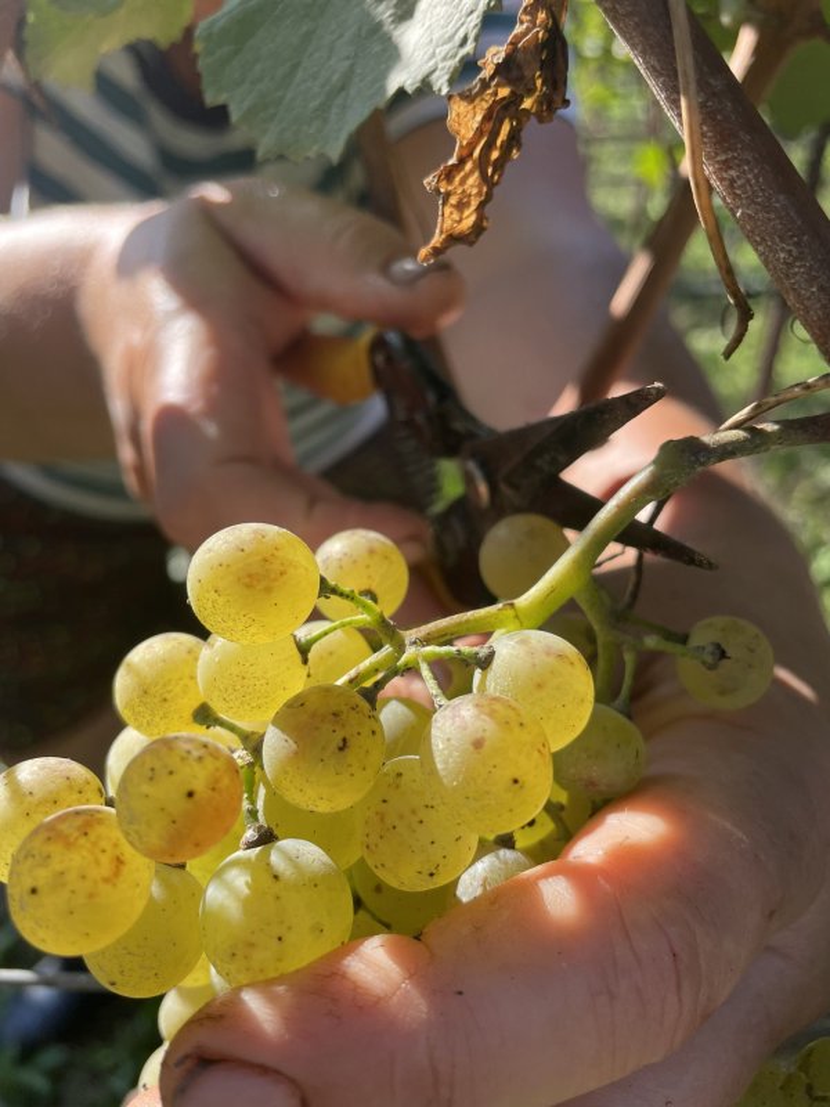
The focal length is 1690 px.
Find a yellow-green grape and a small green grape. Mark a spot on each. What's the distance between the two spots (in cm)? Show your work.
Yellow-green grape: pixel (274, 911), depth ≈ 18.1 cm
Small green grape: pixel (733, 667), depth ≈ 20.6 cm
Offset across the image ≈ 5.9 cm
Depth offset = 20.6 - 18.1 = 2.5 cm
Distance = √(offset across the image² + depth offset²) = √(5.9² + 2.5²) = 6.4 cm
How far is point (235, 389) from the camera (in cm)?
27.4
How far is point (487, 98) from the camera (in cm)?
18.4
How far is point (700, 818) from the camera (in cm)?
19.2
